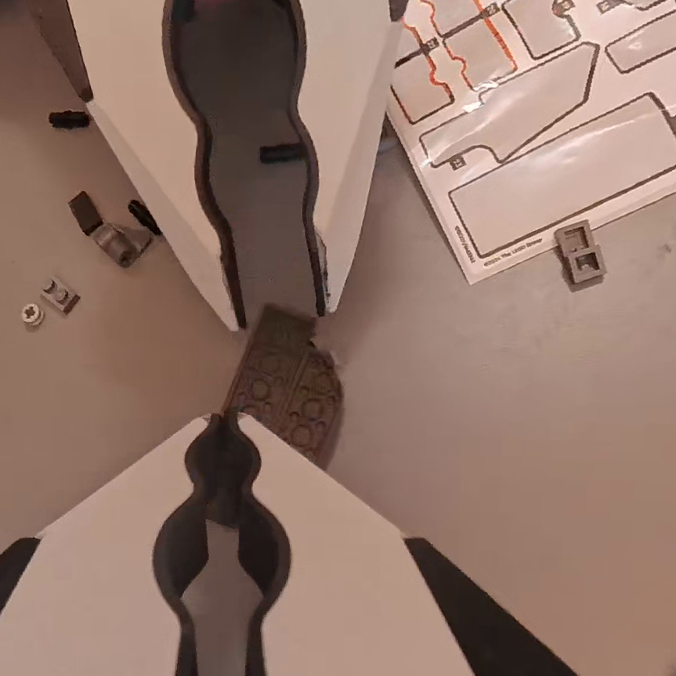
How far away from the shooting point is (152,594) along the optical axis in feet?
0.247

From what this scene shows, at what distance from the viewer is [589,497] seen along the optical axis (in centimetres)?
16.8

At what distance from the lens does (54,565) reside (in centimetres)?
7.8

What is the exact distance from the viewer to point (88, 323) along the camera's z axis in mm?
218

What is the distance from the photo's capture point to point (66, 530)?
0.085 metres

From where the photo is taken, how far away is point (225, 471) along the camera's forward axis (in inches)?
5.66

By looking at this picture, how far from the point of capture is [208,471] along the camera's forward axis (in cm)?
12.0

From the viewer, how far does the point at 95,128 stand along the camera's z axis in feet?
0.836

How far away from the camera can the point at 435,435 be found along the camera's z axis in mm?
182
